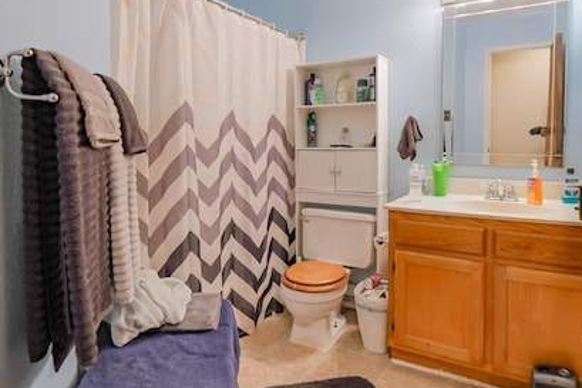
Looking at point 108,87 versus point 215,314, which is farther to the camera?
point 215,314

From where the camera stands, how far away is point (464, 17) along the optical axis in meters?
2.13

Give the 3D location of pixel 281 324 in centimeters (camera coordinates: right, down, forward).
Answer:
(-6, 84, 254)

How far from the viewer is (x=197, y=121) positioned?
208cm

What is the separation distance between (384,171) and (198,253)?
1.27 meters

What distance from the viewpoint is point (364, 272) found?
2.65 meters

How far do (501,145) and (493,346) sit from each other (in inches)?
42.7

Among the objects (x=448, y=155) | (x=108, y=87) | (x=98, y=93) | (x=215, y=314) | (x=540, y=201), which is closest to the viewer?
(x=98, y=93)

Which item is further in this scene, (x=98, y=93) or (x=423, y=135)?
(x=423, y=135)

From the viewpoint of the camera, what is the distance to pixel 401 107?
2401mm

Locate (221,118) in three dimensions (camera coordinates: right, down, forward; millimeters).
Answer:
(-410, -455, 2192)

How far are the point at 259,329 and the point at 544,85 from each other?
2206 mm

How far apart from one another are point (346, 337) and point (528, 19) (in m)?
2.12

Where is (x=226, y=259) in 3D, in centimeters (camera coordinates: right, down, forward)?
(-39, 39, 234)

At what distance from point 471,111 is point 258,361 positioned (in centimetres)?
188

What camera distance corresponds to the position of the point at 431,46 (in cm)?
226

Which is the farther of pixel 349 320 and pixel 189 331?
pixel 349 320

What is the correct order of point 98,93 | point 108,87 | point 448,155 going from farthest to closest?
point 448,155
point 108,87
point 98,93

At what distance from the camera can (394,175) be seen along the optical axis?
2479 millimetres

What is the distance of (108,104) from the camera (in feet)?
3.55

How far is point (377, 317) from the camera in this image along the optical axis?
2149 millimetres

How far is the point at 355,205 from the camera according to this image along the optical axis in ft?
8.14

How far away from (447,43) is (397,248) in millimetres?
1286
